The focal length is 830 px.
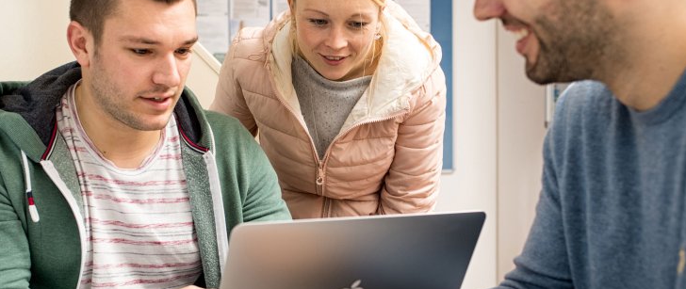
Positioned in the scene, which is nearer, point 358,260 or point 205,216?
point 358,260

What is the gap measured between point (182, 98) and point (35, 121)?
0.99 ft

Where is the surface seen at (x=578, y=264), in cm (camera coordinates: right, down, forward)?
(31, 16, 107)

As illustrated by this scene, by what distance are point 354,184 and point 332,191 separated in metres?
0.06

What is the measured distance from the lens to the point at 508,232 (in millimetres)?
4142

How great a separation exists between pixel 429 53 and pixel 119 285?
93 cm

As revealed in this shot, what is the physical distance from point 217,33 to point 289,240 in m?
2.76

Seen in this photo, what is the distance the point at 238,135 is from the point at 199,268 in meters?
0.28

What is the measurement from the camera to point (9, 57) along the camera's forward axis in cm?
260

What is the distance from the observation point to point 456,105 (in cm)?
402

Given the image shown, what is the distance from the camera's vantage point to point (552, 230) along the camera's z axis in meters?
1.12

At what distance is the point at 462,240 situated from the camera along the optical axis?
115 cm

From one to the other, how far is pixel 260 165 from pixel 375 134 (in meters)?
0.39

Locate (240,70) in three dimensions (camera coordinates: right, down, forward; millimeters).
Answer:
(-240, -175, 1947)

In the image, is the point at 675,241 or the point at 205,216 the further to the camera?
the point at 205,216

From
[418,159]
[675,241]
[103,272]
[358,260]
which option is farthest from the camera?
[418,159]

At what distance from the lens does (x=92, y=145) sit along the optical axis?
4.97ft

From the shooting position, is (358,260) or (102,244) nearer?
(358,260)

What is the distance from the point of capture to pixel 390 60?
6.22ft

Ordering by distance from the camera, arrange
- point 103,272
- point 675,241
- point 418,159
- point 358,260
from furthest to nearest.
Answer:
point 418,159
point 103,272
point 358,260
point 675,241

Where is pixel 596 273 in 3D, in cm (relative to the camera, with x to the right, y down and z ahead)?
(31, 16, 100)

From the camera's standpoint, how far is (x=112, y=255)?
1.46 m

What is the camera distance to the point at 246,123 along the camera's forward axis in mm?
2051
